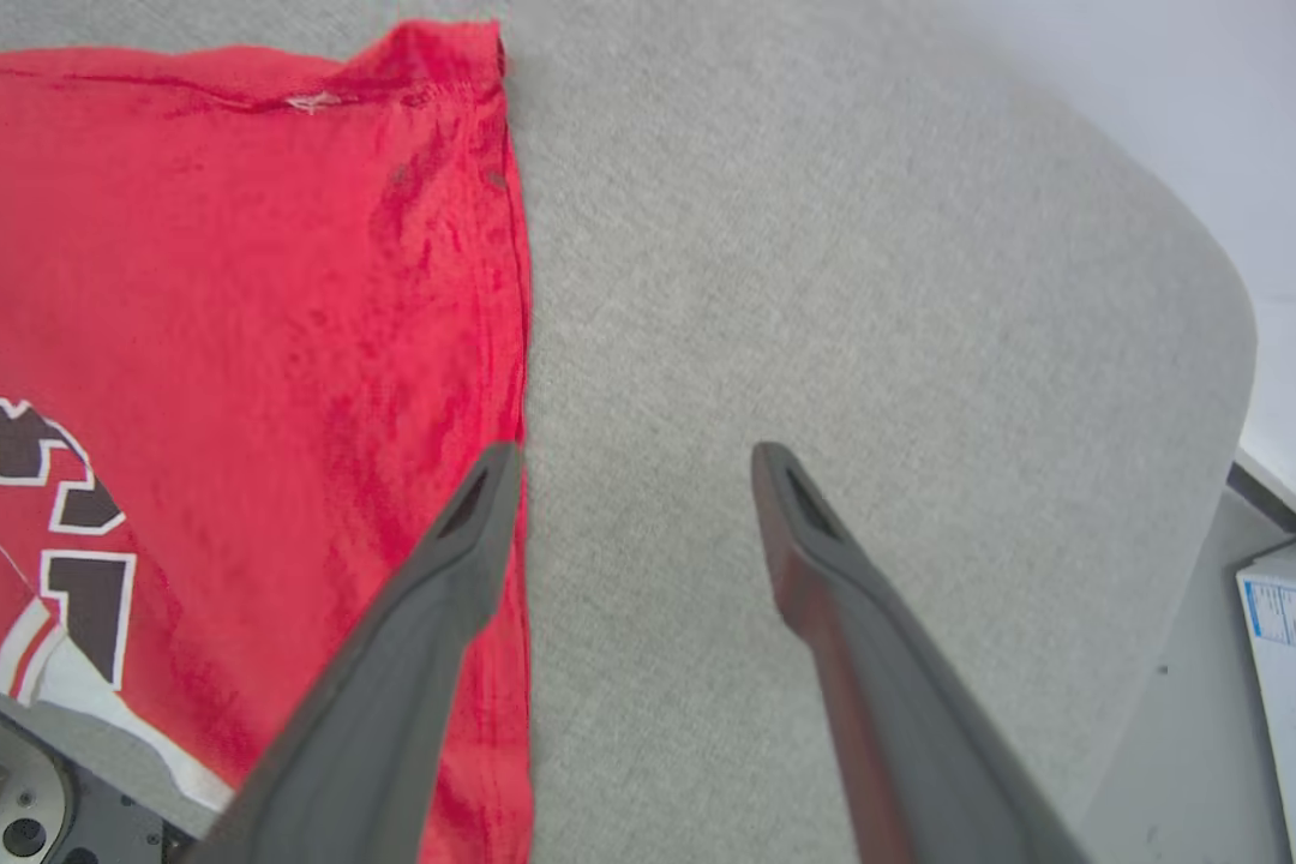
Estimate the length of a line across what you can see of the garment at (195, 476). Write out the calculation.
Real size ~ 28.3 cm
Opposite edges: (195, 54), (195, 796)
Size in pixels = 796 - 54 = 742 px
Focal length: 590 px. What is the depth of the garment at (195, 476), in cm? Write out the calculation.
Depth = focal length * real size / size in pixels = 590 * 28.3 / 742 = 22.5 cm
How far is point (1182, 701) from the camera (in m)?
0.762
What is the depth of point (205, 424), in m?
0.207
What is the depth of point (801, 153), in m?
0.262
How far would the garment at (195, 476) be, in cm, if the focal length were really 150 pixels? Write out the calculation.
Depth = focal length * real size / size in pixels = 150 * 28.3 / 742 = 5.7 cm
